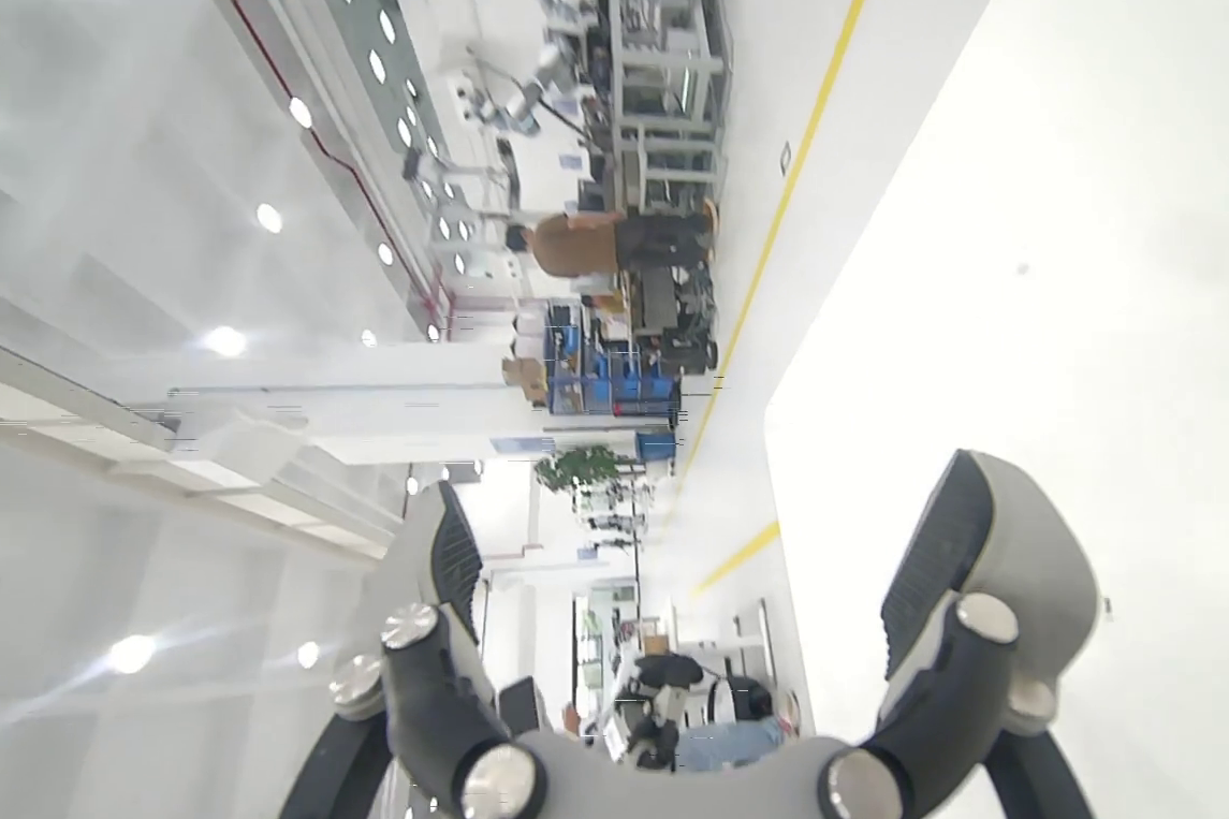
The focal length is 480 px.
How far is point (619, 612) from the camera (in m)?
6.67
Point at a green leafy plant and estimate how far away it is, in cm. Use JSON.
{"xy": [585, 464], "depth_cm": 617.8}
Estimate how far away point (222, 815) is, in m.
3.78
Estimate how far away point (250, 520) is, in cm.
482.4
